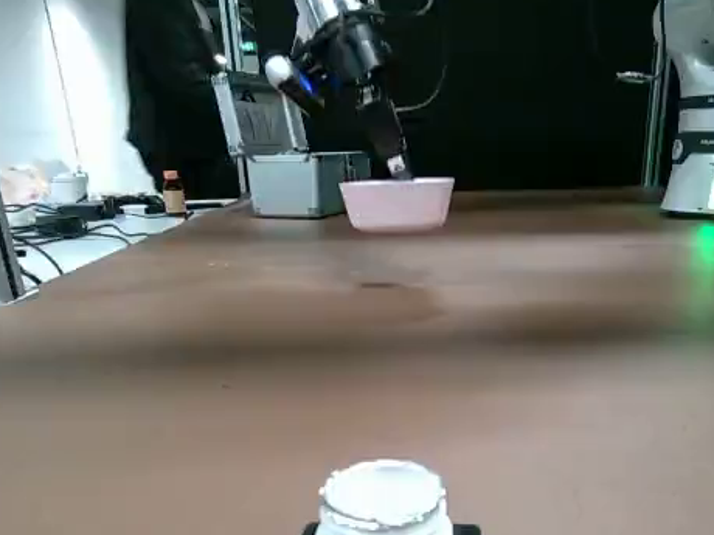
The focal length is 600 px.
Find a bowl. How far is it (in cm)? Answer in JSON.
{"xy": [384, 207], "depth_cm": 54.2}
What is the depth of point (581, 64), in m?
1.66
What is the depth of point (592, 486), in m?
0.28
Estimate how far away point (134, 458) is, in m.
0.31
